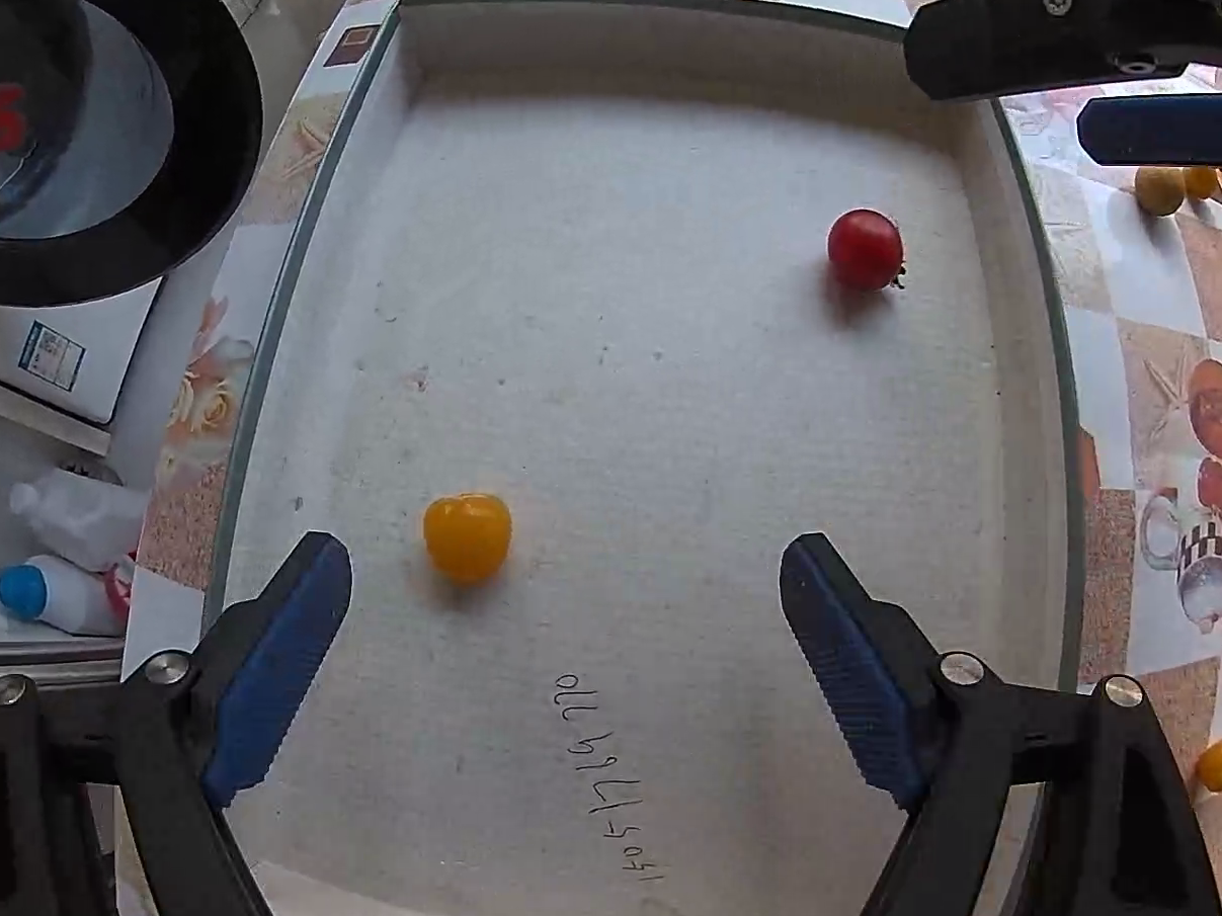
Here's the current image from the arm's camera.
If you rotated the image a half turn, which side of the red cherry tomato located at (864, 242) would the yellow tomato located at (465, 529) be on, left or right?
Right
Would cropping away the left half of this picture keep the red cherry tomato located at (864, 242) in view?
Yes
